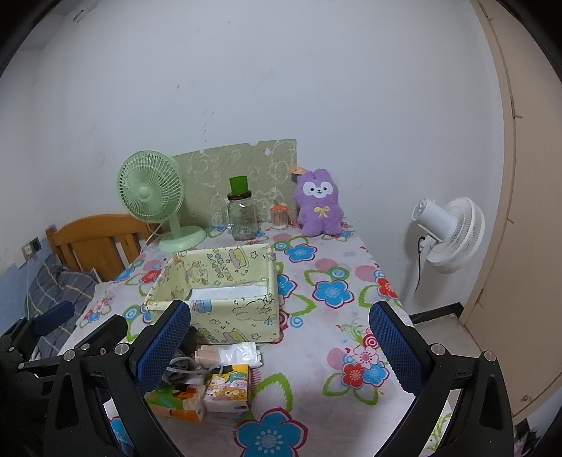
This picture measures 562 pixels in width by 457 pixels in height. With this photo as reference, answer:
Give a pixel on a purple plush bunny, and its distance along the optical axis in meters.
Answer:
[318,204], 0.614 meters

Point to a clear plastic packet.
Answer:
(235,355)

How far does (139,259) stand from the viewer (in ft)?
1.944

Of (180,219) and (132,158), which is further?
(180,219)

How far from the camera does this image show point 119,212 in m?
0.742

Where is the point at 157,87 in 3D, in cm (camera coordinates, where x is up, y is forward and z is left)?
(55.3, 53.8, 43.8)

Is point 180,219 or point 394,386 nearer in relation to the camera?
point 394,386

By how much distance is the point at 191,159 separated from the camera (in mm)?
674

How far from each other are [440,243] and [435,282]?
45.9cm

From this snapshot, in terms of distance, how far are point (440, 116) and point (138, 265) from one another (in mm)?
1204

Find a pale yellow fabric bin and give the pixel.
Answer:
(225, 298)

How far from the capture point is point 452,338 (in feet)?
2.921

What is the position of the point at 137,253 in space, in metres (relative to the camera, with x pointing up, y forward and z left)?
(-0.055, 0.801, 0.622)

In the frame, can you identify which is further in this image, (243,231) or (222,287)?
(243,231)

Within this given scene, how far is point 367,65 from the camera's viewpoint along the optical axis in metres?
0.510

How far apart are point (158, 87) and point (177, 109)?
0.137 meters

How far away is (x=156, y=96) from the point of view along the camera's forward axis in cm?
55.4

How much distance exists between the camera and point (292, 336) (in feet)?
1.046

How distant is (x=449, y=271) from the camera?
0.560m

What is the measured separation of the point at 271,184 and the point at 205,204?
252 mm

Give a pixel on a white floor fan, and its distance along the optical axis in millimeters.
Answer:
(449, 231), 560 millimeters
